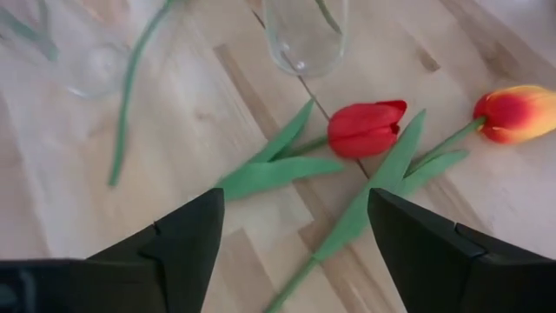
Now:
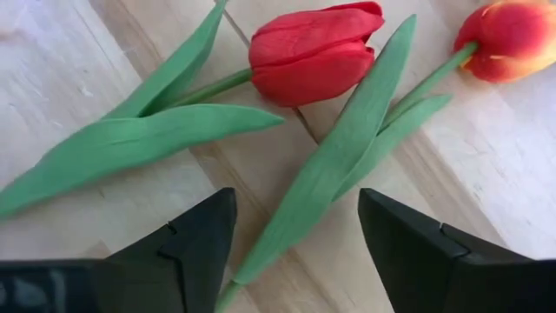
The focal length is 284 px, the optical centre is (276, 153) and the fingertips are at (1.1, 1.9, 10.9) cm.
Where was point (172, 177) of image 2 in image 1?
[280, 196]
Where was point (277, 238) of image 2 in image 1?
[339, 235]
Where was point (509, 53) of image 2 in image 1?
[505, 126]
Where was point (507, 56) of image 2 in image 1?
[504, 128]
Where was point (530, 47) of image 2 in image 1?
[519, 122]
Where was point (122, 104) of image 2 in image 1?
[257, 154]
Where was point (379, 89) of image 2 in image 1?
[402, 151]
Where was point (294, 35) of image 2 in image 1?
[351, 121]
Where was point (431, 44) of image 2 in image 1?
[456, 115]
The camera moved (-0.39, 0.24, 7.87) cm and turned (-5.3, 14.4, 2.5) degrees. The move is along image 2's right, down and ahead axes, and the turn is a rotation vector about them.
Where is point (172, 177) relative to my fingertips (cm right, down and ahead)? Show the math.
In image 1: (280, 196)
Lens distortion: small
Corrected for the turn = (280, 196) rotated by (5.3, -14.4, -2.5) degrees = (209, 171)
Shift in x = 209 - 172 = 37 px
Pixels from centre = 209 - 276 = -67 px
Depth = (focal length · move right - pixels from centre · move ahead) / shift = (284 · (-0.39) - (-67) · 7.87) / 37 = (-110.76 - (-527.29)) / 37 = 416.53 / 37 = 11.3 cm
Right of the camera = (x - centre x) · depth / focal length = (172 - 276) · 11.3 / 284 = -4.1 cm
Down from the camera = (y - centre y) · depth / focal length = (177 - 153) · 11.3 / 284 = 1.0 cm
Offset = (right, down, depth) - fingertips = (-4.1, 1.0, 11.3) - (1.1, 1.9, 10.9) = (-5.2, -0.9, 0.4) cm
If I closed now, would that point be between the fingertips? no
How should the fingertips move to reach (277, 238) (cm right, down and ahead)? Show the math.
In image 1: (339, 235)
Lens distortion: small
Corrected for the turn = (339, 235) rotated by (5.3, -14.4, -2.5) degrees = (269, 204)
Shift in y = 204 - 238 = -34 px
Pixels from centre = 204 - 153 = 51 px
Depth = (focal length · move down - pixels from centre · move ahead) / shift = (284 · 0.24 - 51 · 7.87) / (-34) = (68.16 - 401.37) / (-34) = -333.21 / (-34) = 9.8 cm
Right of the camera = (x - centre x) · depth / focal length = (277 - 276) · 9.8 / 284 = 0.0 cm
Down from the camera = (y - centre y) · depth / focal length = (238 - 153) · 9.8 / 284 = 2.9 cm
Offset = (right, down, depth) - fingertips = (0.0, 2.9, 9.8) - (1.1, 1.9, 10.9) = (-1.1, 1.0, -1.1) cm
If I closed now, would that point be between the fingertips? yes
